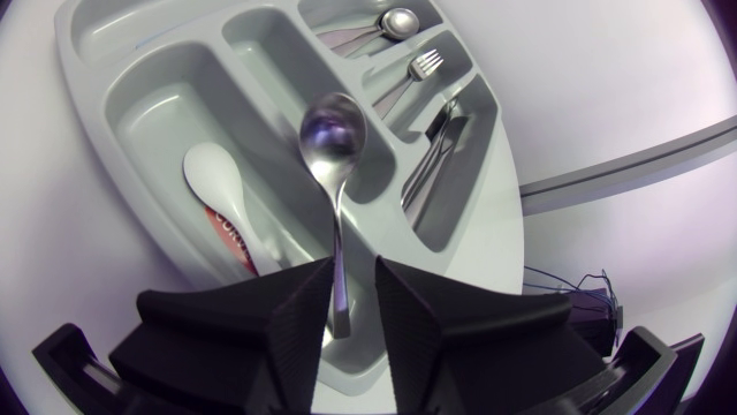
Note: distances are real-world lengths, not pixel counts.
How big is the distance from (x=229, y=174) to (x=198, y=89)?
4.9 centimetres

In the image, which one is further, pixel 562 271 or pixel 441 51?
pixel 562 271

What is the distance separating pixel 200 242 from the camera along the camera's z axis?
0.107m

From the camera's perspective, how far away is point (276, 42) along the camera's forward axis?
0.129 meters

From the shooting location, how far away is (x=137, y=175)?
76mm

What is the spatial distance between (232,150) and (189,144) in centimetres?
2.4

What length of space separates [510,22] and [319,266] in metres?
0.644

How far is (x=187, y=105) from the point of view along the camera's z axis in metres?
0.113

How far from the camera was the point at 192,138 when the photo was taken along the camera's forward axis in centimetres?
11.5

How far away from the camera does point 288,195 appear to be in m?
0.128

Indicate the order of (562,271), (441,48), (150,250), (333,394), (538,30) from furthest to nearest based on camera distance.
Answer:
1. (562,271)
2. (538,30)
3. (441,48)
4. (333,394)
5. (150,250)

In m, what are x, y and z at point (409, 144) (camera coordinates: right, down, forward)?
(0.032, -0.030, 0.157)

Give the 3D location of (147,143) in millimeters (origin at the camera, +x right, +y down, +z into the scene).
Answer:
(-104, -25, 98)

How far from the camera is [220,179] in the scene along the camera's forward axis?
0.119 meters

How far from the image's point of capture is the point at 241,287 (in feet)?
0.206

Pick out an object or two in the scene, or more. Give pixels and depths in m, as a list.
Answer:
- metal spoon (332,131): 0.109 m
- drawer organizer (151,121): 0.100 m

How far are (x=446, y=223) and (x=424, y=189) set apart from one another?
47 millimetres

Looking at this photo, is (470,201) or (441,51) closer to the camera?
(470,201)
